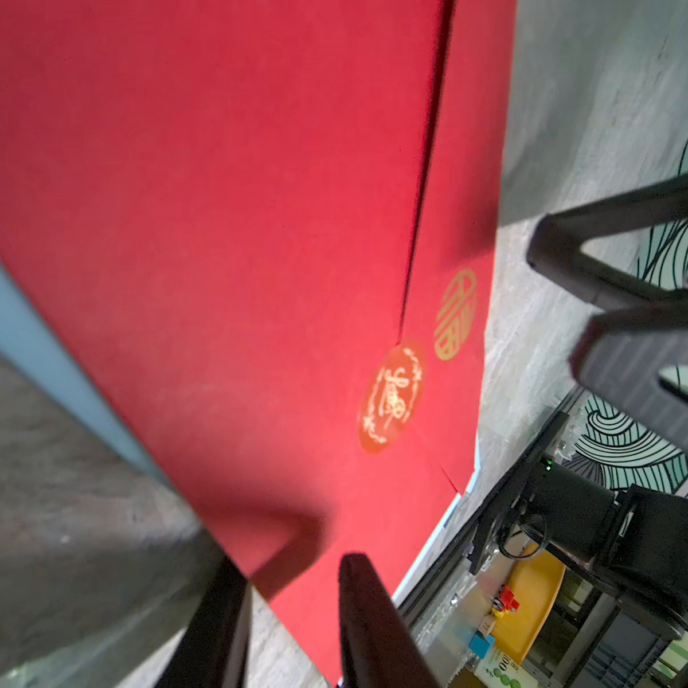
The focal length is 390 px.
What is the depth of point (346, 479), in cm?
11.9
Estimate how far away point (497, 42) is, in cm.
9.1
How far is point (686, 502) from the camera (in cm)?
29.4
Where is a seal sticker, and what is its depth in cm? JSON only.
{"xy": [391, 397], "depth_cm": 11.9}
